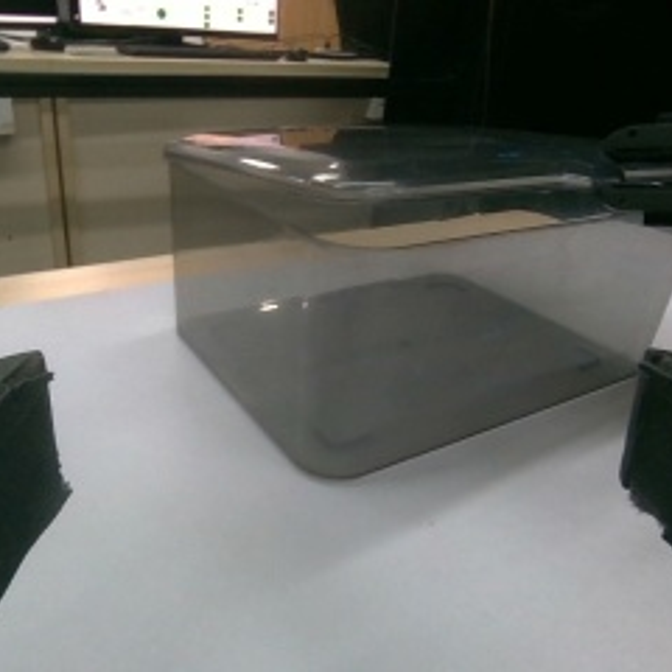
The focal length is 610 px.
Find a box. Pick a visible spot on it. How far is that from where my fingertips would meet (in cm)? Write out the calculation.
Where the fingertips would meet: pixel (326, 377), depth: about 11.4 cm
Box: pixel (421, 289), depth: about 21.5 cm
Ahead = object depth - fingertip depth = 21.5 - 11.4 = 10.1 cm
Right of the fingertips: about 4.2 cm
Down from the fingertips: about -2.4 cm
Total distance = sqrt(ahead^2 + right^2 + down^2) = sqrt(10.1^2 + 4.2^2 + (-2.4)^2) = 11.2 cm
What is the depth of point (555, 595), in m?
0.202
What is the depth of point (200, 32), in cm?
170.9
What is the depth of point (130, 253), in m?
1.591
